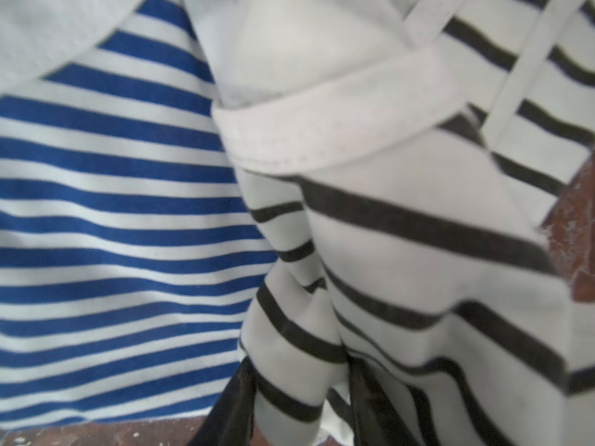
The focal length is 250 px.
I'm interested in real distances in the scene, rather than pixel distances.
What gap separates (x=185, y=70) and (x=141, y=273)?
0.193 feet

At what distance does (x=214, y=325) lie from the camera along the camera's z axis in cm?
9.4

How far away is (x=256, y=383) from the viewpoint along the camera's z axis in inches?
2.99

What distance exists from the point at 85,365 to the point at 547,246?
0.726 feet

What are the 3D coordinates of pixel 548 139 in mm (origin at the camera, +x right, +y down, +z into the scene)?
(91, -28, 90)

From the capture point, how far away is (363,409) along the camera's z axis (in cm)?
7.0

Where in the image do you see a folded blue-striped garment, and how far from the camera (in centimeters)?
[87,212], 7.1 centimeters

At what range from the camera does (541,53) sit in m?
0.082

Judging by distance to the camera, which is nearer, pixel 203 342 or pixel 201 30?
pixel 201 30

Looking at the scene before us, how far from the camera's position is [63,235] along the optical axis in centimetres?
7.3

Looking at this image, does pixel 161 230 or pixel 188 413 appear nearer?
pixel 161 230

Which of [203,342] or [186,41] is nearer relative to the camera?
[186,41]

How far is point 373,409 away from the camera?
6.7 cm

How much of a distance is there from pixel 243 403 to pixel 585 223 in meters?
0.199

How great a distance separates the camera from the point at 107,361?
86 millimetres

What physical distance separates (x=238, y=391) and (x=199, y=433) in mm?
14

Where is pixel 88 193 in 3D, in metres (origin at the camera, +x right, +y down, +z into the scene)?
(-0.057, -0.008, 0.069)

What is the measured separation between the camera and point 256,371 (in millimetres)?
75
